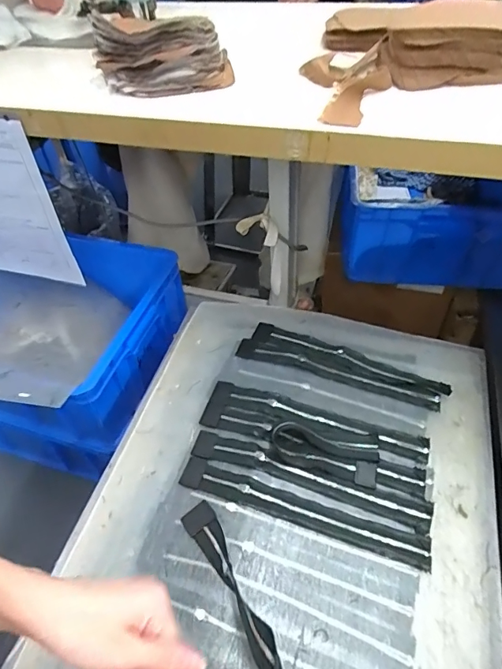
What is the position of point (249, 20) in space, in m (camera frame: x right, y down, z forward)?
(-0.002, -0.653, 0.911)

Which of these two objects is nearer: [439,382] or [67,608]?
[67,608]

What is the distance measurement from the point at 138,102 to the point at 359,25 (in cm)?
35.7

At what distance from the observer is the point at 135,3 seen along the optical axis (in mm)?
767

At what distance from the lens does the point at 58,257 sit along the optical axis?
0.819 meters

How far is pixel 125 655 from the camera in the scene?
305 millimetres

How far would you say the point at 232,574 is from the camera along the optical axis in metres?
0.478

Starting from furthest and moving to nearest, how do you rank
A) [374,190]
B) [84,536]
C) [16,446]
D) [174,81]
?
[374,190] → [16,446] → [174,81] → [84,536]

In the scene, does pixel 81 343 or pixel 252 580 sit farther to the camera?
pixel 81 343

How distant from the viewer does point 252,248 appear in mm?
1631

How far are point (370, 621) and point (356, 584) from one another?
1.32 inches

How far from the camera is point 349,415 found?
0.623 m

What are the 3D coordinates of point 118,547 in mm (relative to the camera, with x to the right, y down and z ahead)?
(-151, 242, 520)

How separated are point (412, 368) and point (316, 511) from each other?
0.271 m

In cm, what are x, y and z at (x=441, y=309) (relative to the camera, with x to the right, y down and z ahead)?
(45.9, -6.1, 109.1)

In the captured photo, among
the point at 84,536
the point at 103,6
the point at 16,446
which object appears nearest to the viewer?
the point at 84,536

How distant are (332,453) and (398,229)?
0.513 m

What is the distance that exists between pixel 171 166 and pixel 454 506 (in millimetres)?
1126

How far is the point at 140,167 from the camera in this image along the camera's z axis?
4.102 ft

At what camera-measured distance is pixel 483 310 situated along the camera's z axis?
1055mm

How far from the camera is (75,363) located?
814 millimetres

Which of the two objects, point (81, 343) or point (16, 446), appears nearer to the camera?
point (81, 343)

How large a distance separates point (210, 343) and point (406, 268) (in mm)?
474
